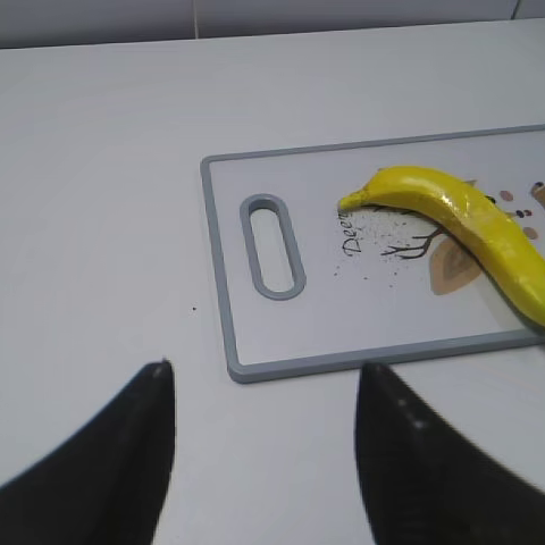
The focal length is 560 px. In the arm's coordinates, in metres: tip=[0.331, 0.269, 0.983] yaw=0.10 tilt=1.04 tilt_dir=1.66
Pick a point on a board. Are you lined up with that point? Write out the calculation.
Board: at (229, 284)
Going straight down, the gripper lands: below the picture
Gap right in the picture ≈ -0.016 m
Gap up in the picture ≈ 0.197 m
Picture right, in the arm's axes = (cos(yaw), sin(yaw)) = (cos(0.10), sin(0.10)) = (0.995, 0.100)
Picture up, in the arm's axes = (-sin(yaw), cos(yaw)) = (-0.100, 0.995)
Move = gap right × picture right + gap up × picture up = -0.016 × (0.995, 0.100) + 0.197 × (-0.100, 0.995) = (-0.036, 0.194) m
Goal = tip + move = (0.331, 0.269) + (-0.036, 0.194) = (0.295, 0.463) m
Length of the move = √((-0.036)² + 0.194²) = 0.197 m
Lined up (within 0.02 m)? 0.197 ≥ 0.02, so no
